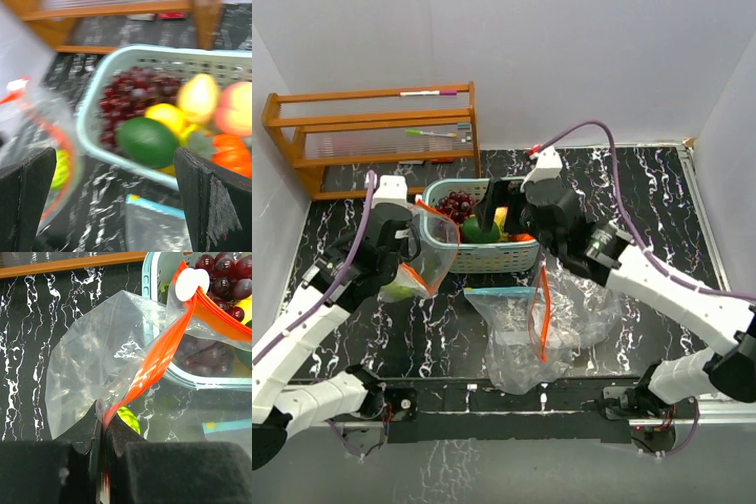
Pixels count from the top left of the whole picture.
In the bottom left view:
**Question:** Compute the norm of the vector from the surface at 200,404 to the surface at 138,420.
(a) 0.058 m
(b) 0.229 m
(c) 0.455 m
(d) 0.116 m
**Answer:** d

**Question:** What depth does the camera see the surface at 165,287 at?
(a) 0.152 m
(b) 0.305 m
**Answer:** b

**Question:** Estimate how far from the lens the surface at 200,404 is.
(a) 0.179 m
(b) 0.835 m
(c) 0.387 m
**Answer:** c

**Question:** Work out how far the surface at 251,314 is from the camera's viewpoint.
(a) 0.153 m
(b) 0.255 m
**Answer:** b

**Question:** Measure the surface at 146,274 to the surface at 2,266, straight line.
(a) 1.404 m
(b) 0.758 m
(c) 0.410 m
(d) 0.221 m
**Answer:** c

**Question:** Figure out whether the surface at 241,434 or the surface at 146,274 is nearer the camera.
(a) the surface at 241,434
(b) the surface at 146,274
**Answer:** b

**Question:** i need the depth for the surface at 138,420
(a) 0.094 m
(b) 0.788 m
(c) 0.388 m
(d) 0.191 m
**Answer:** c

